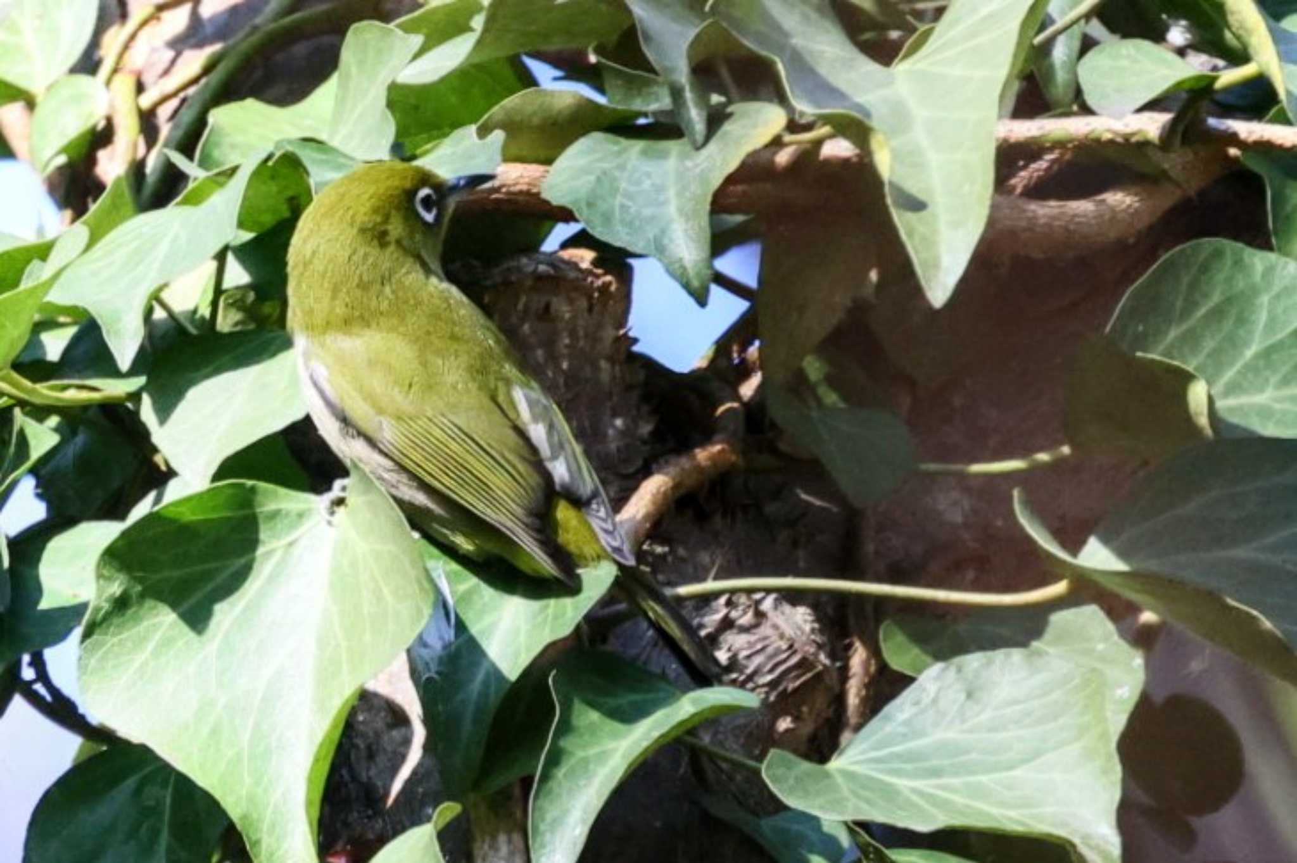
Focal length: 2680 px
distance from camera to the pale green leaf @ (978, 756) = 42.1 cm
range the green bird @ (444, 392) to the pale green leaf @ (978, 756) = 12.3 cm
the leaf stem @ (869, 591) observed depth = 45.1 cm
viewer distance to the green bird = 48.3 cm
3D dist the surface at (1240, 482) to the leaf stem @ (869, 591) = 6.4 cm
the surface at (841, 74) distance to camera = 43.4 cm
